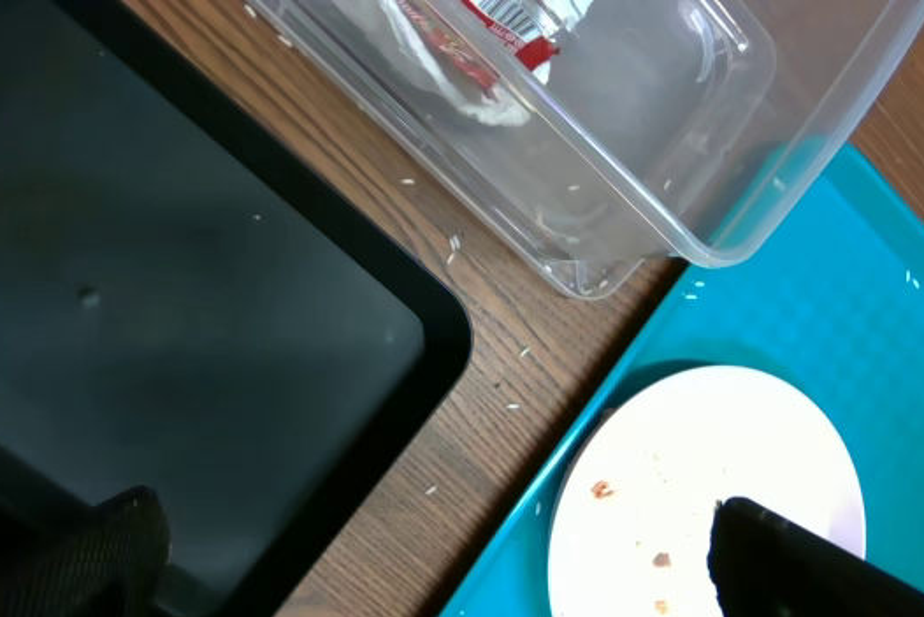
**Question:** For someone behind the camera facing the same way, is the black tray at (164,327) on their right-hand side?
[A] yes [B] no
**Answer:** [B] no

**Question:** To lose sight of the black tray at (164,327) as quickly as possible by panning, which way should the camera go, left or right?
[A] left [B] right
**Answer:** [B] right

